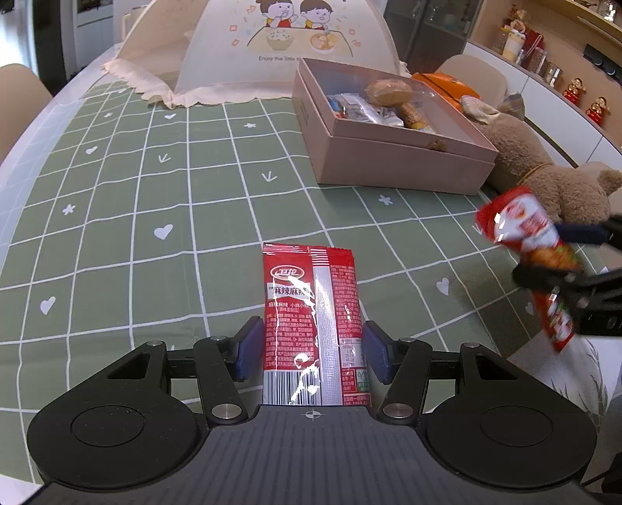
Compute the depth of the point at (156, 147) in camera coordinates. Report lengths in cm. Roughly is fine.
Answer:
The point at (156, 147) sits about 26 centimeters away.
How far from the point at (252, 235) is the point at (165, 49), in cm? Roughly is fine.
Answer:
I'd say 61 centimeters.
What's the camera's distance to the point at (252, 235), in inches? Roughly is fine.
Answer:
8 inches.
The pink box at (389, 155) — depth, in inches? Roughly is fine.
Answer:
It's 10 inches away.
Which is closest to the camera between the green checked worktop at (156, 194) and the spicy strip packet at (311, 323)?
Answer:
The spicy strip packet sits closer.
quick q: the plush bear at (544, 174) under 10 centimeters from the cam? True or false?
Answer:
False.
